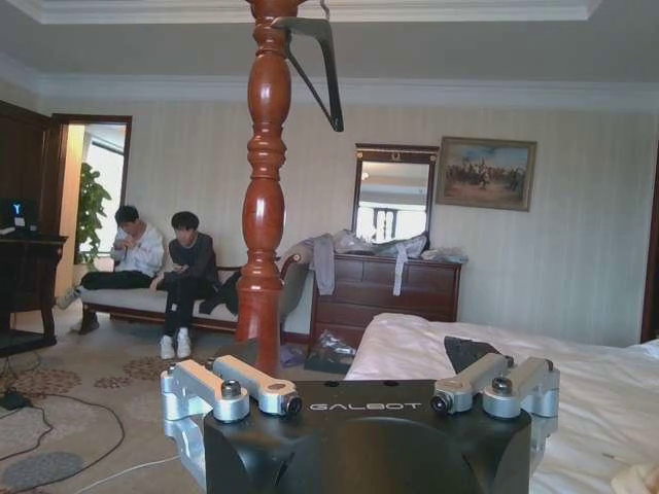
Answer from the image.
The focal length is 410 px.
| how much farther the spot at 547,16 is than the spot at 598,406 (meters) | 1.8 |
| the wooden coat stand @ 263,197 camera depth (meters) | 0.7 |
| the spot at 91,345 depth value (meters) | 3.1 |
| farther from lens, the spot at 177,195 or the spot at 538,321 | spot at 177,195 |
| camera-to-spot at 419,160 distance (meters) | 3.6 |
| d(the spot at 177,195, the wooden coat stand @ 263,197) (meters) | 3.6 |
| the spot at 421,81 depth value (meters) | 3.7 |
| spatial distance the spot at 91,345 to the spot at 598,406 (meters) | 3.3 |
